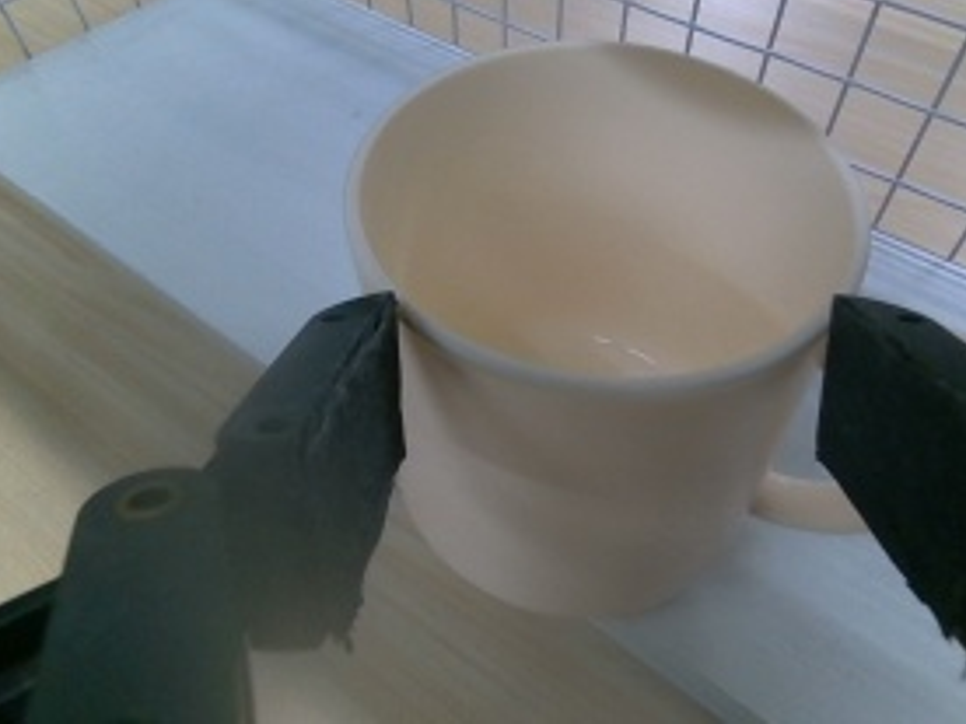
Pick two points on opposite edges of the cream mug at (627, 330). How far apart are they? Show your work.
Real size: about 11.7 cm
Opposite edges: (570, 46), (680, 587)
Size in pixels = sqrt((680 - 570)^2 + (587 - 46)^2) = 552 px
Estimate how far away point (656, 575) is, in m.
0.151
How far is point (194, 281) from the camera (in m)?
0.226
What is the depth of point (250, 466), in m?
0.065
